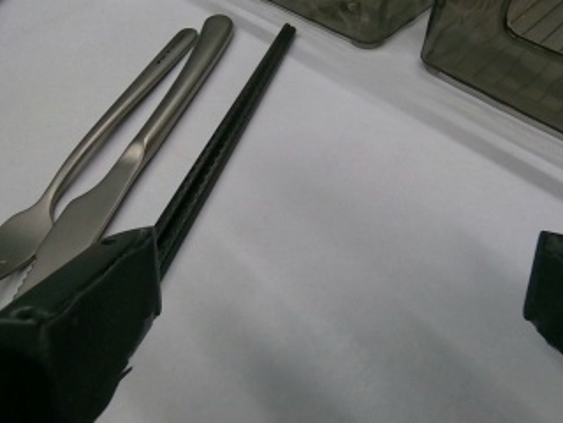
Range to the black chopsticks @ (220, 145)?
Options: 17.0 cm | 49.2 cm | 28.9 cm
17.0 cm
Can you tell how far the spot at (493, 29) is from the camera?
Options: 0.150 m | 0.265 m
0.150 m
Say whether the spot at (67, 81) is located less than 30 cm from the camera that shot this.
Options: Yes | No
Yes
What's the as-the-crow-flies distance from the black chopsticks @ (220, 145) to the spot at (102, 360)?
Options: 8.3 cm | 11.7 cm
11.7 cm
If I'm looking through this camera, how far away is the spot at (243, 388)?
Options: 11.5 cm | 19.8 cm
11.5 cm
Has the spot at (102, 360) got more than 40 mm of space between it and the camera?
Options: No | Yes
Yes
